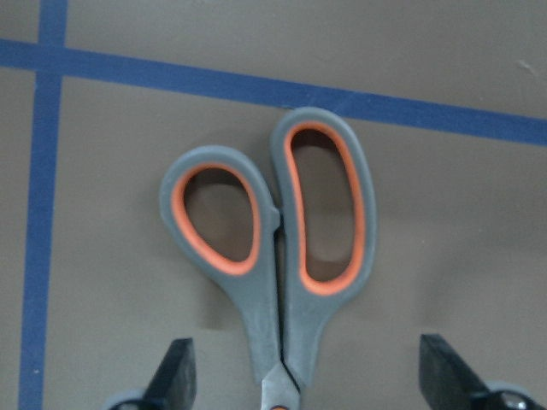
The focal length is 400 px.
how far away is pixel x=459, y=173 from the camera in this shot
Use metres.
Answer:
I'd estimate 0.153 m.
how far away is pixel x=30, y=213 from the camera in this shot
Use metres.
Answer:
I'd estimate 0.155 m.
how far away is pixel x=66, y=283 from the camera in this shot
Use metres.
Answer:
I'd estimate 0.159 m.
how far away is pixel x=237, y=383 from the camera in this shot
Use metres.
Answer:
I'd estimate 0.166 m.
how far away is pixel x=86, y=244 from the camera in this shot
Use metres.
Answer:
I'd estimate 0.157 m.
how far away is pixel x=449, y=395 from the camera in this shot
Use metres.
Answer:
I'd estimate 0.122 m.
